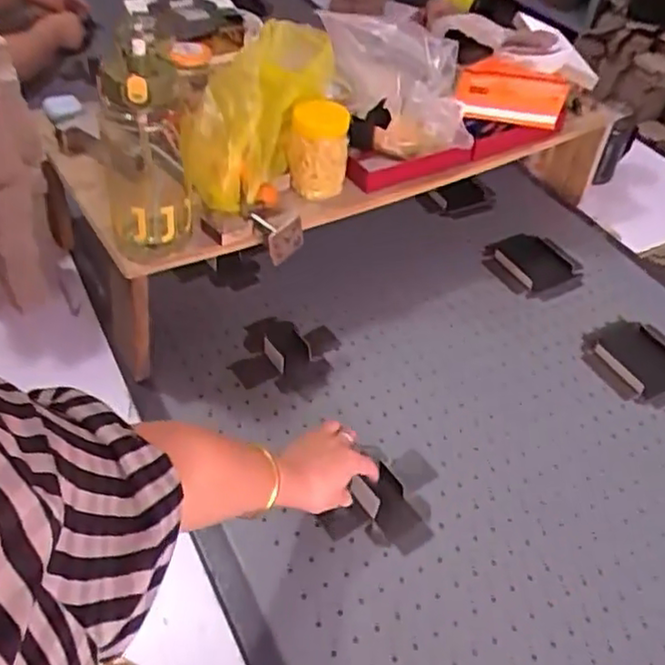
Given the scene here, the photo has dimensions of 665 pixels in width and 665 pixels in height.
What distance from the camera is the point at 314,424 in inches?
33.17

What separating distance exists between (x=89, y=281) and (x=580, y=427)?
0.77 meters

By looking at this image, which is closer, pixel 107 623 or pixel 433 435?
pixel 107 623

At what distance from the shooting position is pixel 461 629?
670 millimetres

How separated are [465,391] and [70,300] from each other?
62.0 cm

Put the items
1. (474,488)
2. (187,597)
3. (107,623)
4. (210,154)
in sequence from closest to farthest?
(107,623) < (187,597) < (474,488) < (210,154)

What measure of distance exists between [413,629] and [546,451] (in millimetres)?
287

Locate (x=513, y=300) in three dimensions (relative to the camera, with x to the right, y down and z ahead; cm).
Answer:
(28.5, -5.1, 105.1)

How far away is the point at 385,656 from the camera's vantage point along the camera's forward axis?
64.7 cm

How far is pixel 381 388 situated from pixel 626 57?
2.01 meters

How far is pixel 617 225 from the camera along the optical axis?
124.2 centimetres

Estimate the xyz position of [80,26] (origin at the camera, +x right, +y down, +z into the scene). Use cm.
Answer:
(-72.9, -88.4, 193.4)

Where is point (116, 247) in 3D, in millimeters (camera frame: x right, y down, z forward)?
(-256, -101, 795)

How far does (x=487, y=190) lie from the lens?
4.161ft

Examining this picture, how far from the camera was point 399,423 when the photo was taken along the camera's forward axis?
33.76 inches

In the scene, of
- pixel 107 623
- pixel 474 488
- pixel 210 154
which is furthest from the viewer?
pixel 210 154

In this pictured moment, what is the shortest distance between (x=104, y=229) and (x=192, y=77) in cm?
29.4

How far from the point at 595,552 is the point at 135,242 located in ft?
2.07

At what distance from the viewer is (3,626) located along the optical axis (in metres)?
0.21

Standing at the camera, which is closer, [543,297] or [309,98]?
[309,98]

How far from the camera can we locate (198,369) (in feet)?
2.97

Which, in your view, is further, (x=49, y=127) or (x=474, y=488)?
(x=49, y=127)

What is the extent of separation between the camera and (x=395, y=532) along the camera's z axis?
74.2cm
